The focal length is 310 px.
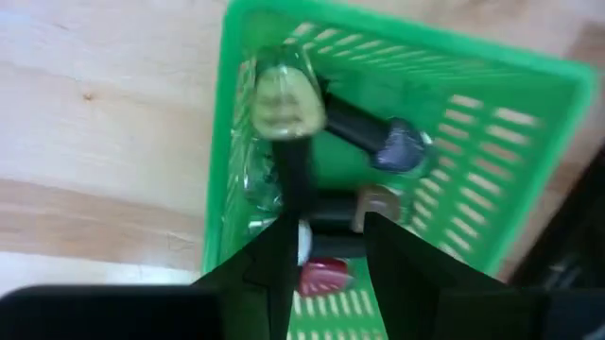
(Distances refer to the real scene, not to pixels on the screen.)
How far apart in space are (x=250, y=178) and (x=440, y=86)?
3.73 inches

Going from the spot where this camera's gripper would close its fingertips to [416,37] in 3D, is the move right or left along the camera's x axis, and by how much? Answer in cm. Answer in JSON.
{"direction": "right", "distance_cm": 2.1}

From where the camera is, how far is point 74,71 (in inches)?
4.68

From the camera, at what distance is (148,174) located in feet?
0.464

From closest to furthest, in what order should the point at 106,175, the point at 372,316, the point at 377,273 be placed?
the point at 377,273 → the point at 106,175 → the point at 372,316

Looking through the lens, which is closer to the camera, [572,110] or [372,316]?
[572,110]

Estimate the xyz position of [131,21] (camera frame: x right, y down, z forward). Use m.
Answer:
(-0.065, -0.057, 0.115)

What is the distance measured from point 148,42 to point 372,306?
17.2cm

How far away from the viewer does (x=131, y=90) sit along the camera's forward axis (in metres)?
0.125

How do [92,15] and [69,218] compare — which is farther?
[69,218]

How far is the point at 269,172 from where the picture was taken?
130 millimetres

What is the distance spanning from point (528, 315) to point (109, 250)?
0.174 meters

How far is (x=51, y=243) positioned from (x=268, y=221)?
0.352ft

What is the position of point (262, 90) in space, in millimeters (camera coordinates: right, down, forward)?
(-13, -25, 96)

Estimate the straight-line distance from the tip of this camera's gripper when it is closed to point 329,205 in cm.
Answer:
3.1

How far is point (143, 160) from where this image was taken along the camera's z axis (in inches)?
5.44

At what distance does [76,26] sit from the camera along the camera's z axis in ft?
0.370

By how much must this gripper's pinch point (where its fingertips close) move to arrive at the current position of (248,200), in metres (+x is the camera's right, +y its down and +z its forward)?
(-0.035, -0.005, 0.028)

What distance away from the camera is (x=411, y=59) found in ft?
0.353

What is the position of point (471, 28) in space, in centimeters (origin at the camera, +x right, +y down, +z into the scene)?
(7.6, -6.5, 13.8)

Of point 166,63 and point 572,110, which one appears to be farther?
point 166,63

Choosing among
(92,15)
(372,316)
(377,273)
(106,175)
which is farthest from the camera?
(372,316)

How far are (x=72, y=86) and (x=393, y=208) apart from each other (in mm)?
148

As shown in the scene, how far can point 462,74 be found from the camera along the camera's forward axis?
11.4cm

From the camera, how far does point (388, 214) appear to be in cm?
14.7

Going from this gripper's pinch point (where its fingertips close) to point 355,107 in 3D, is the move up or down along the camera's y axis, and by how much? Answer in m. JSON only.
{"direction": "up", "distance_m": 0.046}

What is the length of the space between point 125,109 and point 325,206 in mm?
96
